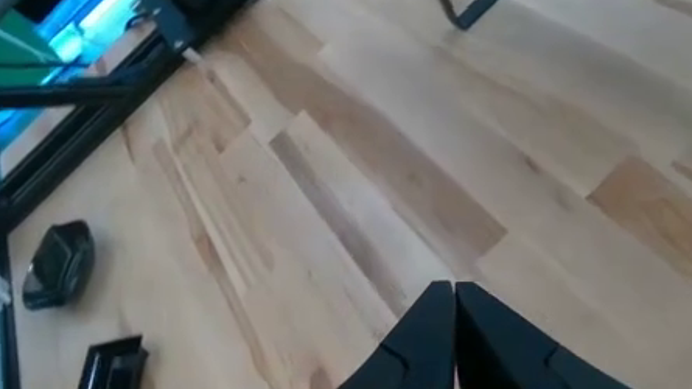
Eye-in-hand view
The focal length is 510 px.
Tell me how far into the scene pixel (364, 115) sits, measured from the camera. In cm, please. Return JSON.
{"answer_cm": 41}

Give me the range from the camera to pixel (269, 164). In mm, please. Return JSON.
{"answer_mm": 448}

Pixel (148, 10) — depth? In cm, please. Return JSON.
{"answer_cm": 67}

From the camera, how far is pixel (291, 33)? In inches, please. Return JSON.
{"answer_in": 21}

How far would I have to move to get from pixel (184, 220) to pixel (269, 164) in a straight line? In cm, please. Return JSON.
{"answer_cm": 10}

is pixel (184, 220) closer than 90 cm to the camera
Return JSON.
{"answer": true}

